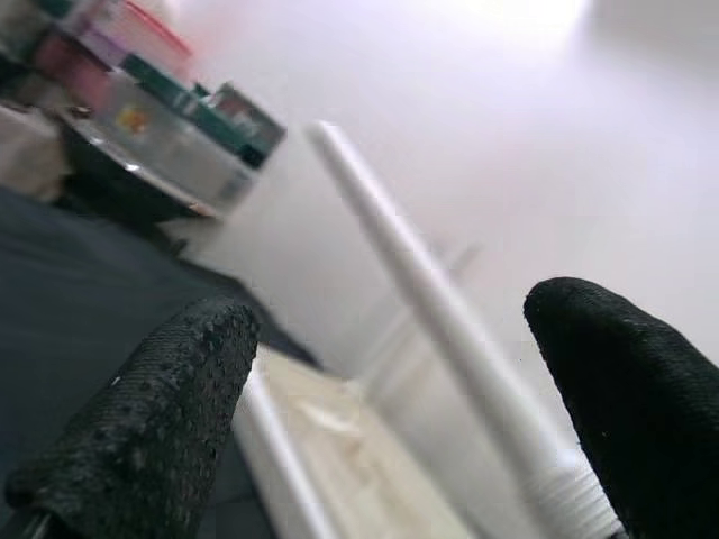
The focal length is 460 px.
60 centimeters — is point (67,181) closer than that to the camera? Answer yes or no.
no
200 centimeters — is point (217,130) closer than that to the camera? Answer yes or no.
yes
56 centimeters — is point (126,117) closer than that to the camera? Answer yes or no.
no
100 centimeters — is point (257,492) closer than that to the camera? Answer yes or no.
yes
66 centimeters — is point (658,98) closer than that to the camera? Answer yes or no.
no
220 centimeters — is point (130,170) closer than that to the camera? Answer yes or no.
yes
